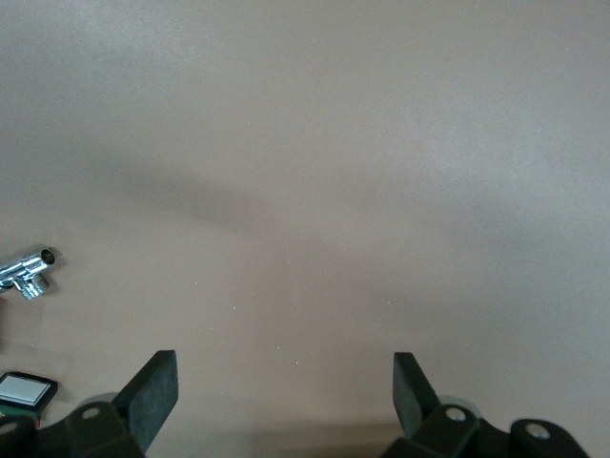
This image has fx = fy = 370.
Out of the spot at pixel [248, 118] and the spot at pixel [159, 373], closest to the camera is the spot at pixel [159, 373].
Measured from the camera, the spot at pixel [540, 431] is 9.5 centimeters away.
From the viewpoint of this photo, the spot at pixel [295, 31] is 27.8 centimeters away.
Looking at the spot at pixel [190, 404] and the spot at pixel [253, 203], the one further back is the spot at pixel [190, 404].
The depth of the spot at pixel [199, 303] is 34.6 centimeters.
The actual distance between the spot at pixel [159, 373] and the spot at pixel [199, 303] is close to 21.9 centimeters.
